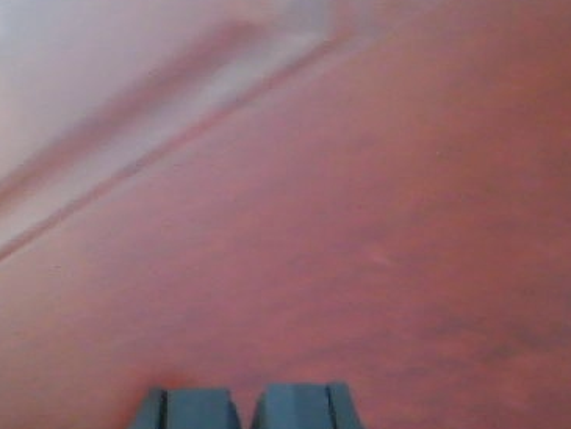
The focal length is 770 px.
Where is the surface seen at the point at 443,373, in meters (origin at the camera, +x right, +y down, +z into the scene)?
(0.030, 0.030, 0.147)

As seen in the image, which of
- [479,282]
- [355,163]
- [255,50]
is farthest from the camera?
[255,50]

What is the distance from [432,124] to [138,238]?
90 millimetres

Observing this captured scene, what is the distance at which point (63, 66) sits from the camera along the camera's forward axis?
11.26 inches

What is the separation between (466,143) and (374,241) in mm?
28

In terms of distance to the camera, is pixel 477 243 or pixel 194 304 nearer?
pixel 477 243

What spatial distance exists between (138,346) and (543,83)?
116mm

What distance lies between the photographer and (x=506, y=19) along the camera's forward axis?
0.576 ft

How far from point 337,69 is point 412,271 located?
0.064 m

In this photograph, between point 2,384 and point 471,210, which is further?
point 2,384

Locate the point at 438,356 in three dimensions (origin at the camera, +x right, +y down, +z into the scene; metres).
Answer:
(0.029, 0.027, 0.148)

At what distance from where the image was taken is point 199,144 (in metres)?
0.222

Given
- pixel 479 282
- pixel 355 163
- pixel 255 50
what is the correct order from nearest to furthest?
pixel 479 282
pixel 355 163
pixel 255 50

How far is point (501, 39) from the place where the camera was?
0.174 meters

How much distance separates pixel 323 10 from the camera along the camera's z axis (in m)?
0.211

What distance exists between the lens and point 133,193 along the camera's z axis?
0.756 ft

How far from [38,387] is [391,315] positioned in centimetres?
11.4

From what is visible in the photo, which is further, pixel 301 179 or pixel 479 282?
pixel 301 179

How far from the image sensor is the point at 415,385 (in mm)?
149

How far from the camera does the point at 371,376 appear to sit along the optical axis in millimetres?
155

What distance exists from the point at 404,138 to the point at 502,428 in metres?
0.069

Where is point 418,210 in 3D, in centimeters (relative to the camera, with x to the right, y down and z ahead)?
(2.8, -0.1, 16.6)

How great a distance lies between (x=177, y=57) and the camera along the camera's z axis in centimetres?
24.3
